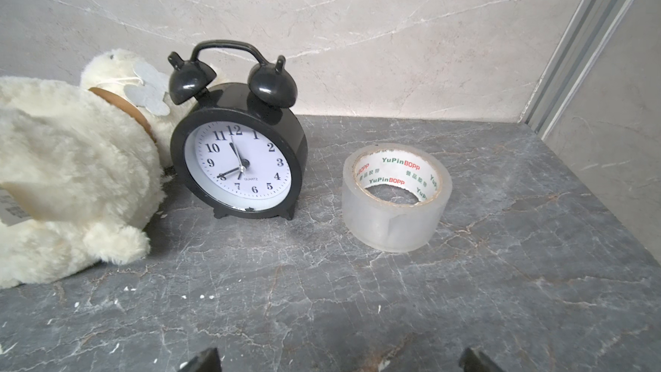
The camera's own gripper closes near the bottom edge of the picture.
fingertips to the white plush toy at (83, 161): 0.199 meters
